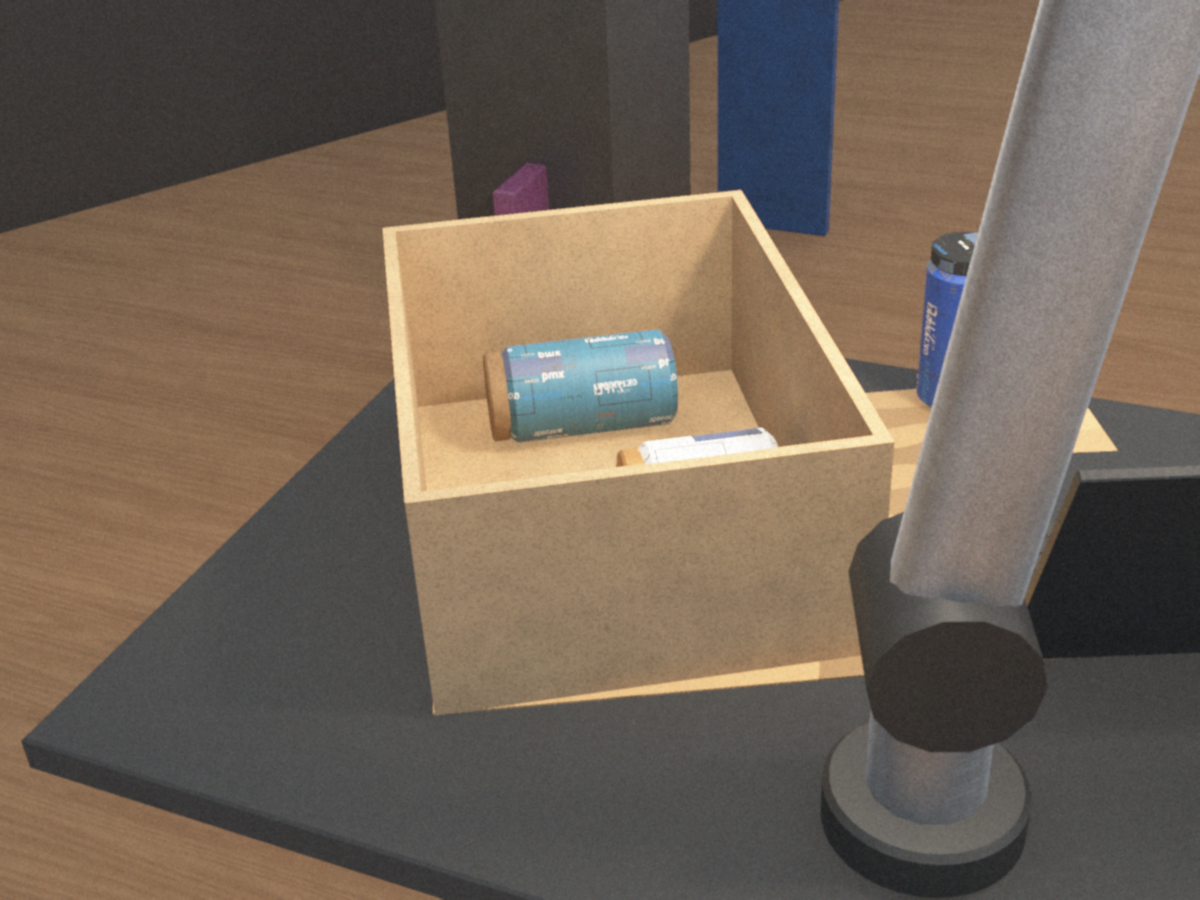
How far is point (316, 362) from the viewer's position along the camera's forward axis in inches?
117.53

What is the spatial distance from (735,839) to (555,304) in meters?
0.54

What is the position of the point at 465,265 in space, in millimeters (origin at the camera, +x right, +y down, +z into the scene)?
(-112, -153, 1221)

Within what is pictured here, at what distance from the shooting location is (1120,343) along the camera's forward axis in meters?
2.90

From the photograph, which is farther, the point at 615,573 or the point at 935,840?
the point at 615,573

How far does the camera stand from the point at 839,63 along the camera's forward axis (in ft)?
14.36

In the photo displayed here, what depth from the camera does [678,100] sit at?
2621 millimetres

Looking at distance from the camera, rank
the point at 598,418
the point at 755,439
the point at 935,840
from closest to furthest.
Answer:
the point at 935,840 < the point at 755,439 < the point at 598,418

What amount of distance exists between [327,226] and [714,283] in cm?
243.5

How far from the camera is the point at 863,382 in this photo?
1.30 m

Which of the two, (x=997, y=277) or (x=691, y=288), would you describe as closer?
(x=997, y=277)

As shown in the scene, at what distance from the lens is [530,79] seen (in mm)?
2361

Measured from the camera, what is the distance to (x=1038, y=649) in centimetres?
73.7

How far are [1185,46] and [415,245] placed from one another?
730 mm

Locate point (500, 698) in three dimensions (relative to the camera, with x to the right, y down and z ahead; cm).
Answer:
(-6.5, 16.3, 96.3)

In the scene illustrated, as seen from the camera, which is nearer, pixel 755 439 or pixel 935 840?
pixel 935 840

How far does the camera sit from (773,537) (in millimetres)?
927

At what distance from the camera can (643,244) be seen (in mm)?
1237

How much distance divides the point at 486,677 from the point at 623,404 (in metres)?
0.32

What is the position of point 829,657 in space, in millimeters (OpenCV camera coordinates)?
(154, 140, 990)

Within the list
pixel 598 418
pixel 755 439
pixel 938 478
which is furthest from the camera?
pixel 598 418

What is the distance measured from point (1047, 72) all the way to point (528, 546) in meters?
0.43

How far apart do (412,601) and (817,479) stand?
0.33 metres
